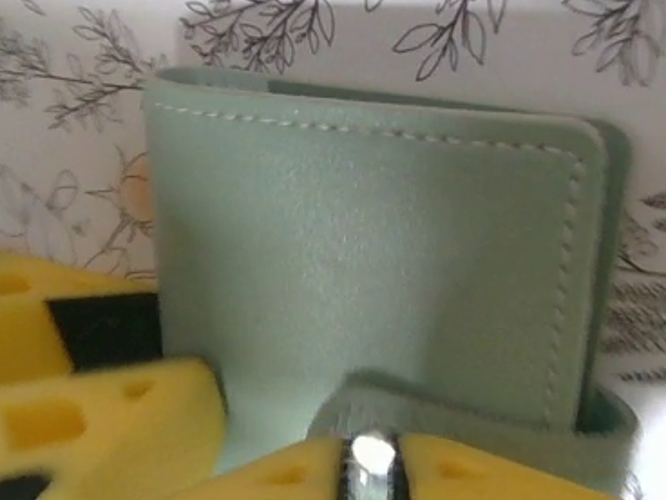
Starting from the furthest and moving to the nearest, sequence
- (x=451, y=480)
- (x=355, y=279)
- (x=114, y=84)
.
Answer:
(x=114, y=84) > (x=355, y=279) > (x=451, y=480)

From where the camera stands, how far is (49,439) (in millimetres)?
103

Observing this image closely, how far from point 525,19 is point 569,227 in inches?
1.22

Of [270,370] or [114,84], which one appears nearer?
[270,370]

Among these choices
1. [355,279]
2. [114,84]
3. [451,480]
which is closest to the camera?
[451,480]

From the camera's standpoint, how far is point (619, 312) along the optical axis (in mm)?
105

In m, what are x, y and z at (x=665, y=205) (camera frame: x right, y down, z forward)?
(0.046, -0.006, 0.096)

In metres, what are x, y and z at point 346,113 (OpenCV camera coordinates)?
(0.002, -0.018, 0.092)

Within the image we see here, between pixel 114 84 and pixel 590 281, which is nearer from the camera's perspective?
pixel 590 281

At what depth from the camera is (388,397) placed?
105 mm

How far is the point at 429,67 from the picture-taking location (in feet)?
0.34

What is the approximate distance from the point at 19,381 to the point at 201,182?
0.180ft

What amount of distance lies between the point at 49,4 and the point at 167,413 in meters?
0.08

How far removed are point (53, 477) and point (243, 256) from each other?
0.04m

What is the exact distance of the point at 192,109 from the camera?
10.2 centimetres

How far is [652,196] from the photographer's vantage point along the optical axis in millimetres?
97

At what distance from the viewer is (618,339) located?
106mm

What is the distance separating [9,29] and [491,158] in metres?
0.11

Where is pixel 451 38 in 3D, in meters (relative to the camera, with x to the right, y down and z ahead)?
(0.018, -0.031, 0.102)

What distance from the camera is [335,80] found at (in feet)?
0.37

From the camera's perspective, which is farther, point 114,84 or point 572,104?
point 114,84

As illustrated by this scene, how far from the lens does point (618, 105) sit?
0.09m
